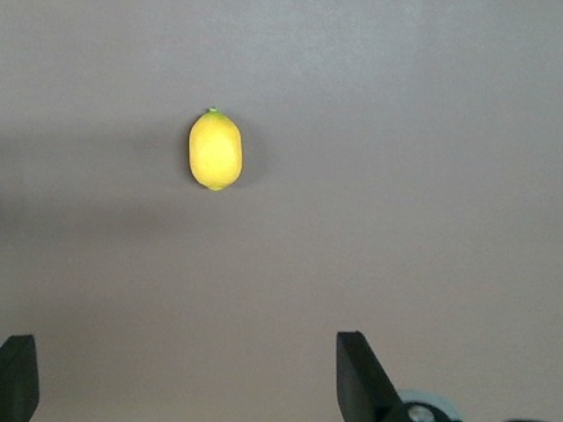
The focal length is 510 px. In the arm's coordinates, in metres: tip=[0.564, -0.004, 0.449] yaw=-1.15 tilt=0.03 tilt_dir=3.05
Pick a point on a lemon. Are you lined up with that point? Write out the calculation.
Lemon: at (213, 136)
Going straight down, the gripper lands at: (213, 158)
Offset right in the picture ≈ 0.001 m
Offset up in the picture ≈ 0.024 m
Picture right, in the arm's axes = (cos(yaw), sin(yaw)) = (cos(-1.15), sin(-1.15)) = (0.408, -0.913)
Picture up, in the arm's axes = (-sin(yaw), cos(yaw)) = (0.913, 0.408)
Move = offset right · picture right + offset up · picture up = 0.001 · (0.408, -0.913) + 0.024 · (0.913, 0.408) = (0.022, 0.009) m
Target = tip + move = (0.564, -0.004) + (0.022, 0.009) = (0.586, 0.005) m
Distance to move = √(0.022² + 0.009²) = 0.024 m
Lined up (within 0.02 m)? 0.024 ≥ 0.02, so no
